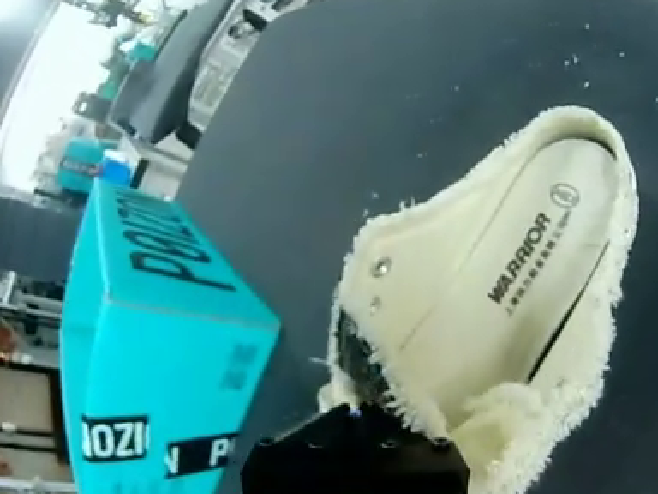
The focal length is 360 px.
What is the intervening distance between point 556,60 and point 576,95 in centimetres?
3.5

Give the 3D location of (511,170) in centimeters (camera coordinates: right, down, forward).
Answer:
(8.7, -3.9, 15.6)

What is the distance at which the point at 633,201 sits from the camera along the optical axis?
0.355 feet

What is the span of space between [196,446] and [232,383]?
0.268 feet

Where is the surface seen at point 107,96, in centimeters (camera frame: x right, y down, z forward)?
(-357.7, -247.6, 465.7)

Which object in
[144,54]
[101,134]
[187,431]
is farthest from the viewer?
[101,134]

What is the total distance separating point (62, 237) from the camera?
53.06 inches

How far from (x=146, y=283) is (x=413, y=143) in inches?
9.01

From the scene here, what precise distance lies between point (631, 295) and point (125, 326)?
306 mm

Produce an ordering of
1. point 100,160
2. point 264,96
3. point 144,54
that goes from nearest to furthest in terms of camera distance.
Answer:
point 264,96 < point 100,160 < point 144,54

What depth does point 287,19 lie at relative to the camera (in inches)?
20.75

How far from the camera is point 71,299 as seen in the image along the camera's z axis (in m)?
0.519

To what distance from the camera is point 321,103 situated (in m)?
0.365

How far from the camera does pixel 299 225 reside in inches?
13.09

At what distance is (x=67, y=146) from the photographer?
4.652 feet

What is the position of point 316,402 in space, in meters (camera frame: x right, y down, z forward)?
(-0.011, 0.119, 0.262)

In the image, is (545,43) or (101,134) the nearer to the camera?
(545,43)

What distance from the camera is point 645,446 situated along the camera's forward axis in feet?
0.343

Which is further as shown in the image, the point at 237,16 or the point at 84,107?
the point at 84,107

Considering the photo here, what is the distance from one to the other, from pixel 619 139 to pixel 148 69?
7.175 feet

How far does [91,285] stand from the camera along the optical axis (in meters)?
0.535

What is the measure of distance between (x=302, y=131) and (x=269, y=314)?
0.194 meters

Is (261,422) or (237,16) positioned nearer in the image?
(261,422)
